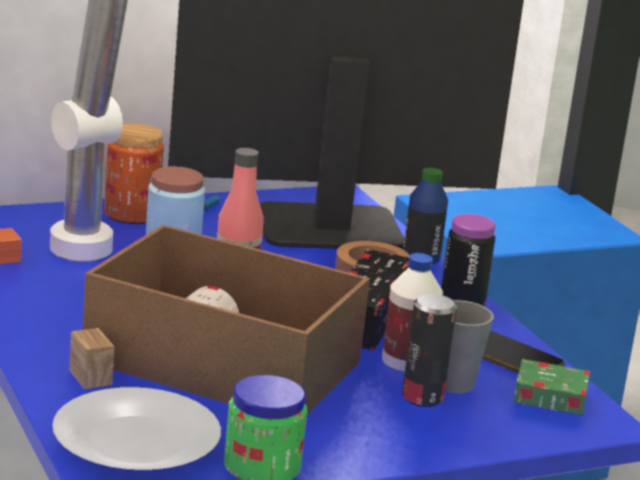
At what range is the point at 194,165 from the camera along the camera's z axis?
246.0 centimetres

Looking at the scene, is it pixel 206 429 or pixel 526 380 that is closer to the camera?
pixel 206 429

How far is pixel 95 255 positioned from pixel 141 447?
0.54m

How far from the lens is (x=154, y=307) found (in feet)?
6.45

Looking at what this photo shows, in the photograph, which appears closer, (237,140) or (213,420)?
(213,420)

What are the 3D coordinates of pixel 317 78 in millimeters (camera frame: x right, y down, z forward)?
(-4, -243, 2435)

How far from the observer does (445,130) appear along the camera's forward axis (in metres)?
2.50

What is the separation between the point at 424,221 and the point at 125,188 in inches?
17.88

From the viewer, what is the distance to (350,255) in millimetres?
2408

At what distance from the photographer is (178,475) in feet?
5.90

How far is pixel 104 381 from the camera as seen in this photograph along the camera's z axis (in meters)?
1.97

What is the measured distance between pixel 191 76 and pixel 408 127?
0.34 metres

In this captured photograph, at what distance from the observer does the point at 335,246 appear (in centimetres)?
245.8

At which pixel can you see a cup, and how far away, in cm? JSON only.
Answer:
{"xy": [467, 345], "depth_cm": 202.0}

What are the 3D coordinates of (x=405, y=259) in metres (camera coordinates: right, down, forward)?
(0.121, 0.028, 2.282)

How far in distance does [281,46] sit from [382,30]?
0.15 metres

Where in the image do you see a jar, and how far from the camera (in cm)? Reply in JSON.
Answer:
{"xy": [265, 429], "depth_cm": 176.4}

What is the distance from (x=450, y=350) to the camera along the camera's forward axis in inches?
78.61

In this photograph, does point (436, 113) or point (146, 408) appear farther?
point (436, 113)
